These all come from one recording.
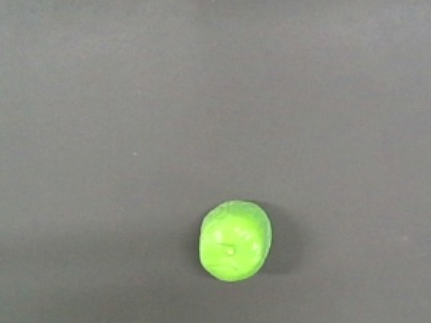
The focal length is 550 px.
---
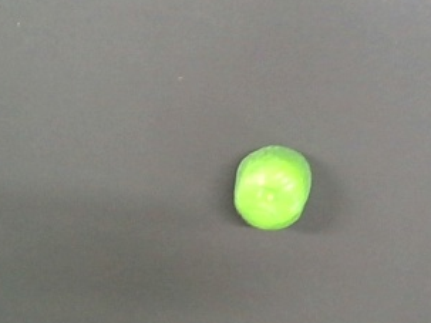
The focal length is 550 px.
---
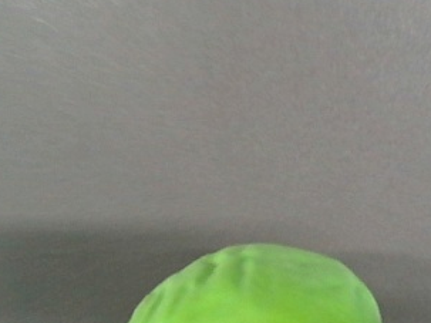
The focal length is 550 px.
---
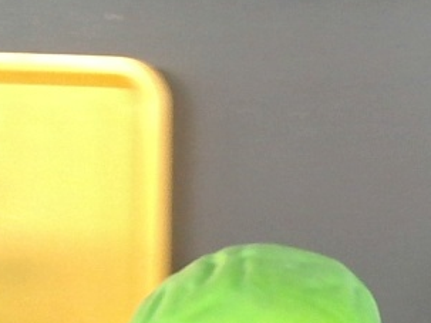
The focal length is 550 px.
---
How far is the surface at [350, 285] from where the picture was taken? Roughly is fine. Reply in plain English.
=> It's roughly 139 millimeters from the lens.
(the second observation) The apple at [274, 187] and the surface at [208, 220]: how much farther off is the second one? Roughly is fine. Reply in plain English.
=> That's about 81 millimeters.
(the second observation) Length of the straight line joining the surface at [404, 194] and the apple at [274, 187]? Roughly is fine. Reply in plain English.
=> My estimate is 139 millimeters.
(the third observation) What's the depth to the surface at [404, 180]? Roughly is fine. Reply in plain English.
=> Around 187 millimeters.
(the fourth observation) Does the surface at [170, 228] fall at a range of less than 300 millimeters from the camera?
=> No
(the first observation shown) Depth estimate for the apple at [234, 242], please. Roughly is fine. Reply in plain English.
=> Maybe 517 millimeters.
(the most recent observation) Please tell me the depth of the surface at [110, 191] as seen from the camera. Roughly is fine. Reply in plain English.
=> About 479 millimeters.
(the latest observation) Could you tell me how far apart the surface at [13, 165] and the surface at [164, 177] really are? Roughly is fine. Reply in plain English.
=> Estimated: 133 millimeters.
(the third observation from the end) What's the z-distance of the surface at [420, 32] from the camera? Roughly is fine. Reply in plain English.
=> It's about 493 millimeters away.
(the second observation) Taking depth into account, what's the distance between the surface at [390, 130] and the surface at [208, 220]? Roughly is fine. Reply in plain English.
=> Just about 201 millimeters.
